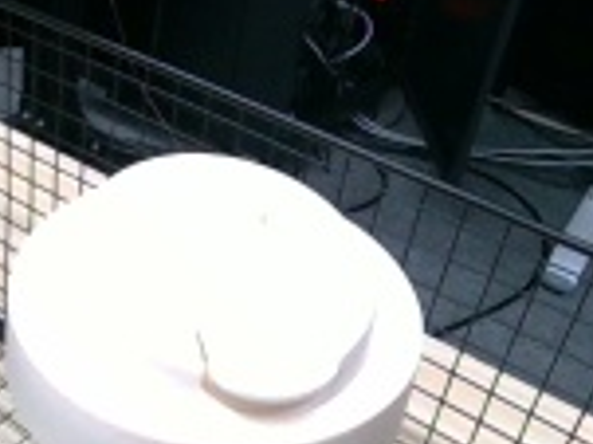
Estimate the distance that separates pixel 174,300 and pixel 551,159.
1) 2025 millimeters 2) 565 millimeters 3) 299 millimeters 4) 1070 millimeters
Answer: 1
Tell me the distance between the camera and pixel 567,115.
1) 6669 millimeters 2) 2029 millimeters 3) 3678 millimeters
Answer: 2
Which is more close to camera, pixel 323,104 or pixel 276,182?
1) pixel 276,182 2) pixel 323,104
Answer: 1
Estimate the real-world distance between pixel 567,115 and pixel 100,288.
1) 4894 millimeters 2) 1278 millimeters 3) 2000 millimeters 4) 3129 millimeters
Answer: 3
Which lies at the greater depth: pixel 551,159 or pixel 100,288?
1) pixel 100,288 2) pixel 551,159
Answer: 2
Find the distance between pixel 174,300 and the camera.
1) 47 millimeters 2) 158 millimeters 3) 86 millimeters
Answer: 2
